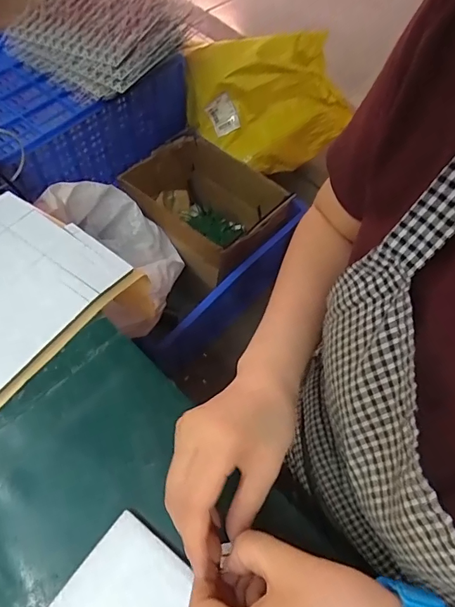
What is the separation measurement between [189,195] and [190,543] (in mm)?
1141

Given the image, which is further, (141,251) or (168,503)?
(141,251)

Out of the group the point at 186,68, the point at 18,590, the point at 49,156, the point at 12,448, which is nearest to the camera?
the point at 18,590

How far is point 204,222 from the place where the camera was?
1.274 m

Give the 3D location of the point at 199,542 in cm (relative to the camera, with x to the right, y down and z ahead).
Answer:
(-1.5, 13.1, 24.3)

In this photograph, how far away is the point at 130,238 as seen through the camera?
98.6cm

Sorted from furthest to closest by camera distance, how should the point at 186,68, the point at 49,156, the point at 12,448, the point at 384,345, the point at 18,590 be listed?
the point at 186,68 > the point at 49,156 > the point at 12,448 > the point at 18,590 > the point at 384,345

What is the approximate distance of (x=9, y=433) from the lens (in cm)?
32.9

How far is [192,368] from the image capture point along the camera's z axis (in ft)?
3.481

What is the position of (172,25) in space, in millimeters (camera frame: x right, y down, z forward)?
(-132, -665, 1058)

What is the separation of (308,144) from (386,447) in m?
1.172

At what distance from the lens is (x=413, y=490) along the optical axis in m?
0.207

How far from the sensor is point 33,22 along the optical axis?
992mm

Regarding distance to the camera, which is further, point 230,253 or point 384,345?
point 230,253

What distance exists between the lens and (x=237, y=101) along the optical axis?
1.159 meters

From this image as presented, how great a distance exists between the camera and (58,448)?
326mm

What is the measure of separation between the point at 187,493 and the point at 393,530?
11.1cm

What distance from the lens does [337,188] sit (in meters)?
0.368

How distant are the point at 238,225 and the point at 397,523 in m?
1.089

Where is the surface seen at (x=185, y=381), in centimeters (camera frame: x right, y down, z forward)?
(-9.7, 18.2, 103.3)

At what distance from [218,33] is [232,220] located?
1137 mm

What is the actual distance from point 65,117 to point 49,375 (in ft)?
2.587

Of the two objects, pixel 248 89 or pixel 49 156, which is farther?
pixel 248 89
